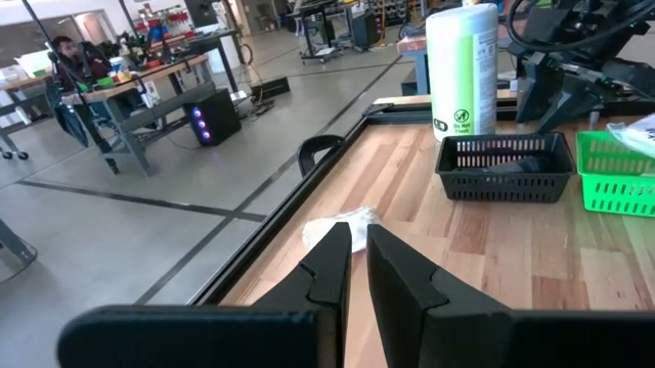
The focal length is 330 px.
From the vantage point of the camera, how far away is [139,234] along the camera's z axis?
2321mm

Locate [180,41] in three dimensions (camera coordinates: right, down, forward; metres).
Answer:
(-1.640, -1.603, 3.623)

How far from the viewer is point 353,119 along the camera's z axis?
3353mm

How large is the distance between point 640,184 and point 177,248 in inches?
85.71

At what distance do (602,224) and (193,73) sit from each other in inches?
156.92

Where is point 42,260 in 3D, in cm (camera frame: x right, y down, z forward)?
(-202.6, 51.9, 231.3)

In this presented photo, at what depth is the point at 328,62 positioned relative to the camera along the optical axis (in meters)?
5.915

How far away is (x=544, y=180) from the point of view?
14.92 inches

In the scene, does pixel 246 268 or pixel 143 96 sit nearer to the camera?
pixel 246 268

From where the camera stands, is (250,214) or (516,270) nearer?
(516,270)

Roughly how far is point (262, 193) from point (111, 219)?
1.284 metres

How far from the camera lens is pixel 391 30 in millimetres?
6718

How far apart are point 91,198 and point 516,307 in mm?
3647

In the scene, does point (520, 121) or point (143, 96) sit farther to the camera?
point (143, 96)

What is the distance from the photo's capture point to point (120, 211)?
2.722 m

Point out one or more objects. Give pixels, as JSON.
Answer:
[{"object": "white packet", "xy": [320, 230]}]

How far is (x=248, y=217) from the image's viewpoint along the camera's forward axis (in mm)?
2200

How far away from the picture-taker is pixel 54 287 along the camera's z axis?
6.569ft
